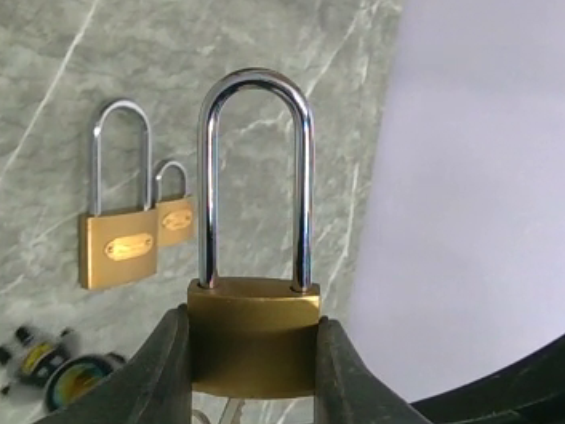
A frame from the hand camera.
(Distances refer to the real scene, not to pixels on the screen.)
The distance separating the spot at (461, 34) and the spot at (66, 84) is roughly 49.0 cm.
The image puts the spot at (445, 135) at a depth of 70.9 cm.
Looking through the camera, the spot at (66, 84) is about 35.9 cm away.
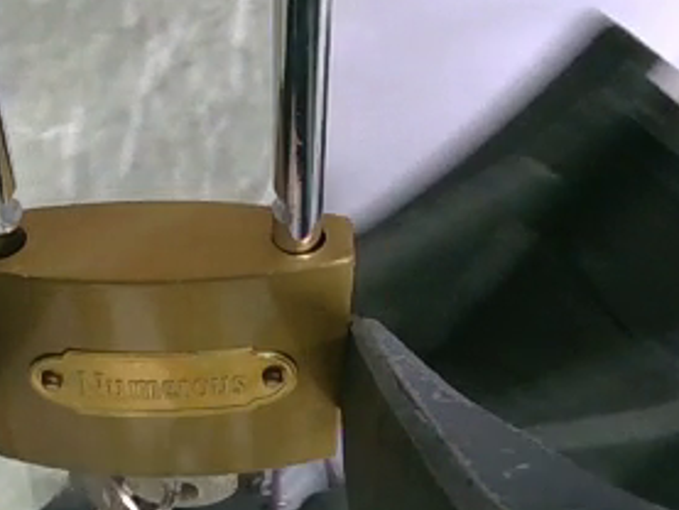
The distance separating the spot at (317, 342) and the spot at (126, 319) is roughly 2.7 cm.
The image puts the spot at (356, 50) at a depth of 69.8 cm.
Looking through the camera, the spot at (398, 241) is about 21.2 cm away.
